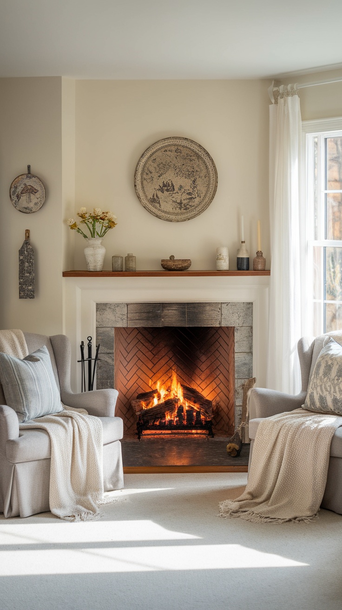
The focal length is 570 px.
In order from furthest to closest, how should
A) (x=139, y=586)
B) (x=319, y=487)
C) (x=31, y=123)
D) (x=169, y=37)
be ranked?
(x=31, y=123) > (x=169, y=37) > (x=319, y=487) > (x=139, y=586)

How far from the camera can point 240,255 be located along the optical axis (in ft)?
14.9

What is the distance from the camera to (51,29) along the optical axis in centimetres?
355

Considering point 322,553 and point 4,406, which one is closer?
point 322,553

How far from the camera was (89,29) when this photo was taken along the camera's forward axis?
357cm

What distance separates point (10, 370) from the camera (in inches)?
132

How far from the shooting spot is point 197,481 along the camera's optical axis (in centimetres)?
376

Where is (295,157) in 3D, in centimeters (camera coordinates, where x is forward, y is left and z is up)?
(440, -97, 114)

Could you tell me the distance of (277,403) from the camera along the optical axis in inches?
142

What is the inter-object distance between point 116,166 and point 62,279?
40.8 inches

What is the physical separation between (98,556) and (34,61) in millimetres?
3325

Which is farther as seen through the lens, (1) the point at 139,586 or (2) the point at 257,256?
(2) the point at 257,256

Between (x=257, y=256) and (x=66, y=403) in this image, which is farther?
(x=257, y=256)

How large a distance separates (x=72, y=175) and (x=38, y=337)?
145cm

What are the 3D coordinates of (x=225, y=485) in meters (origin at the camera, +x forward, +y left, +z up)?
(3.66, -0.35, -1.16)

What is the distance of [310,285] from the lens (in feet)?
14.9

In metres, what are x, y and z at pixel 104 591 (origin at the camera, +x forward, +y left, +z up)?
(2.28, 0.27, -1.15)

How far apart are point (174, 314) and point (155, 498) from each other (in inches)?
64.2

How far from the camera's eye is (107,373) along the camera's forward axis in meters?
4.62

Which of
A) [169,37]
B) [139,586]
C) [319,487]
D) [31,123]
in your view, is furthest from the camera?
[31,123]

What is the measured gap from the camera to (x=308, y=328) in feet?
14.8

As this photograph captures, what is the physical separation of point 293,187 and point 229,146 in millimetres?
649

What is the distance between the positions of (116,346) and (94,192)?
130 cm
